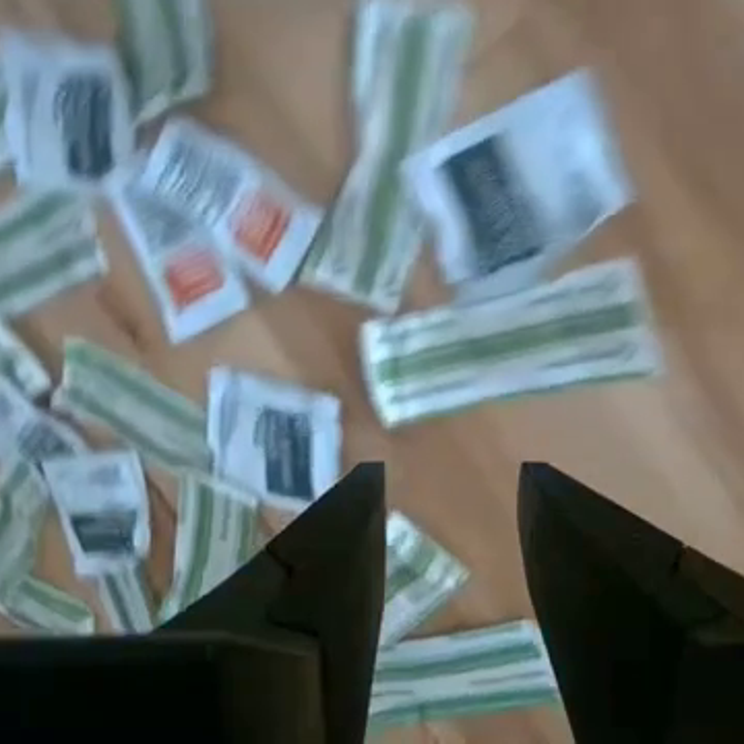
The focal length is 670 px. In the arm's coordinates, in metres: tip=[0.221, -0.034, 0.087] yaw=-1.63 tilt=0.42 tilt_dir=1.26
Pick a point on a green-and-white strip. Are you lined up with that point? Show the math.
Green-and-white strip: pixel (556, 337)
Where the gripper would land: (570, 355)
Gap right in the image ≈ -0.004 m
Gap up in the image ≈ 0.005 m
Image right, in the arm's axes = (cos(yaw), sin(yaw)) = (cos(-1.63), sin(-1.63)) = (-0.059, -0.998)
Image up, in the arm's axes = (-sin(yaw), cos(yaw)) = (0.998, -0.059)
Move = gap right * image right + gap up * image up = -0.004 * (-0.059, -0.998) + 0.005 * (0.998, -0.059) = (0.005, 0.004) m
Goal = tip + move = (0.221, -0.034) + (0.005, 0.004) = (0.226, -0.030) m
Distance to move = sqrt(0.005^2 + 0.004^2) = 0.006 m
Lined up (within 0.02 m)? 0.006 < 0.02, so yes
